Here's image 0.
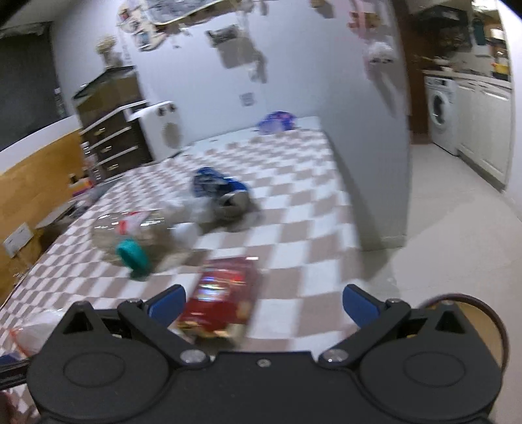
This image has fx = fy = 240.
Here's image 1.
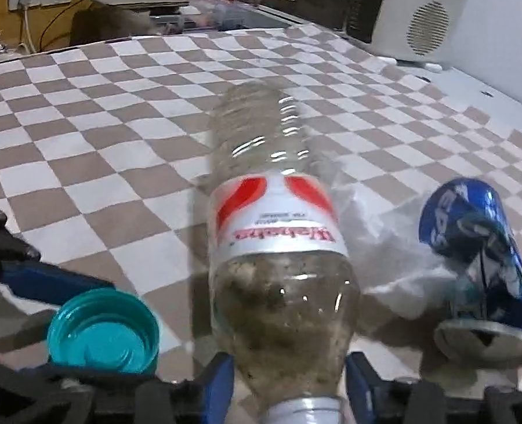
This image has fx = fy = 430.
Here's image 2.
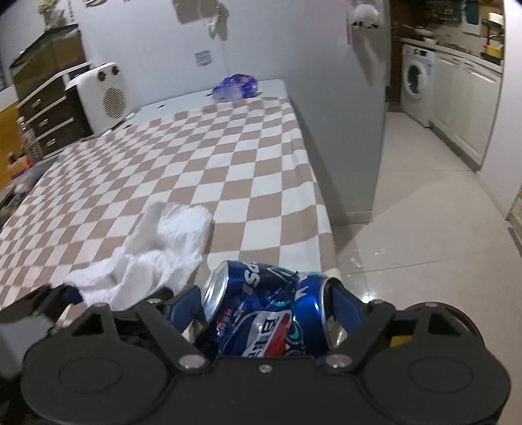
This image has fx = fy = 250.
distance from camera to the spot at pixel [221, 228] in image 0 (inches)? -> The spot at pixel [221, 228] in image 0 sits 13.4 inches from the camera.
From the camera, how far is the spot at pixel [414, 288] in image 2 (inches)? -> As far as I can tell, the spot at pixel [414, 288] in image 2 is 36.3 inches from the camera.
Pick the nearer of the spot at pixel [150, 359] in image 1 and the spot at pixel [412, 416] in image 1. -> Between the spot at pixel [150, 359] in image 1 and the spot at pixel [412, 416] in image 1, the one that comes first in depth is the spot at pixel [412, 416] in image 1.
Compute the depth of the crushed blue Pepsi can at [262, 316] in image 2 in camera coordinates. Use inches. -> The crushed blue Pepsi can at [262, 316] in image 2 lies at roughly 4.3 inches from the camera.
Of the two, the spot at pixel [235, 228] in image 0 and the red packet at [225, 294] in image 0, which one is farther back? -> Comparing the spot at pixel [235, 228] in image 0 with the red packet at [225, 294] in image 0, the object at greater depth is the spot at pixel [235, 228] in image 0.
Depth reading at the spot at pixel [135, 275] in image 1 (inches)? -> As far as I can tell, the spot at pixel [135, 275] in image 1 is 8.8 inches from the camera.
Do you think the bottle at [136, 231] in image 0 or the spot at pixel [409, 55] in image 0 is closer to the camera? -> Checking the bottle at [136, 231] in image 0 against the spot at pixel [409, 55] in image 0, the one with less depth is the bottle at [136, 231] in image 0.
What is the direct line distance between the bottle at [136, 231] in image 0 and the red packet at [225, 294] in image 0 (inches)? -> The estimated distance from the red packet at [225, 294] in image 0 to the bottle at [136, 231] in image 0 is 6.6 inches.
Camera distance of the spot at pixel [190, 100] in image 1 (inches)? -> The spot at pixel [190, 100] in image 1 is at a depth of 16.9 inches.
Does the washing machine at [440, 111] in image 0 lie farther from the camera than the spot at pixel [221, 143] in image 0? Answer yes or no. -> yes
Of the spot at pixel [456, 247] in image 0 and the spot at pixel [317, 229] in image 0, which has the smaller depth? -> In the comparison between the spot at pixel [456, 247] in image 0 and the spot at pixel [317, 229] in image 0, the closer to the camera is the spot at pixel [317, 229] in image 0.
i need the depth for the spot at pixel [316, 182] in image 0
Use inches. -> The spot at pixel [316, 182] in image 0 is at a depth of 15.0 inches.
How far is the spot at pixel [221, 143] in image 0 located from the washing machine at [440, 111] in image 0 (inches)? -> The distance of the spot at pixel [221, 143] in image 0 from the washing machine at [440, 111] in image 0 is about 99.3 inches.
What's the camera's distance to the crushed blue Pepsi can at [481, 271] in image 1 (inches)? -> The camera is separated from the crushed blue Pepsi can at [481, 271] in image 1 by 6.8 inches.
